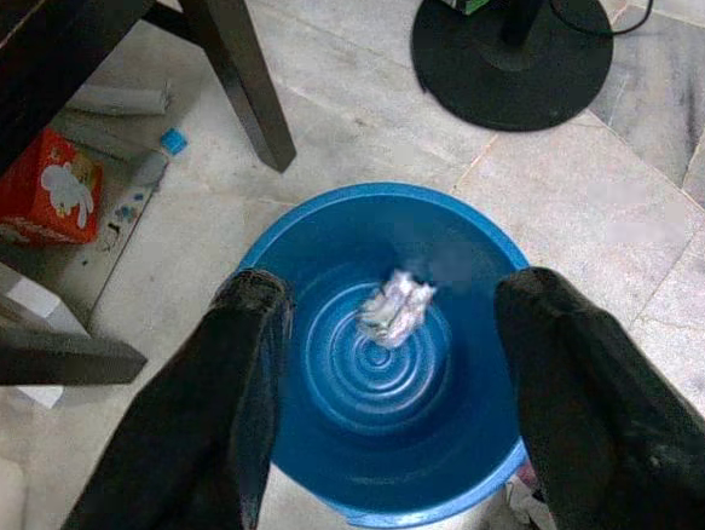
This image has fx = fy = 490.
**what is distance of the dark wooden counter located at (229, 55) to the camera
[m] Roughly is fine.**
0.44 m from the camera.

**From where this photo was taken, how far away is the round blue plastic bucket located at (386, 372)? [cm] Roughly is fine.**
Estimated at 63 cm.

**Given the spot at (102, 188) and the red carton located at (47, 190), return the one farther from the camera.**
The more distant is the spot at (102, 188).

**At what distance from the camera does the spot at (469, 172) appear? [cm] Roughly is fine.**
Around 69 cm.

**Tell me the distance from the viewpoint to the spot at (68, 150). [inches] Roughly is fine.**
Estimated at 24 in.

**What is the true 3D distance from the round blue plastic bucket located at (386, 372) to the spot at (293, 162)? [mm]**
I get 316 mm.

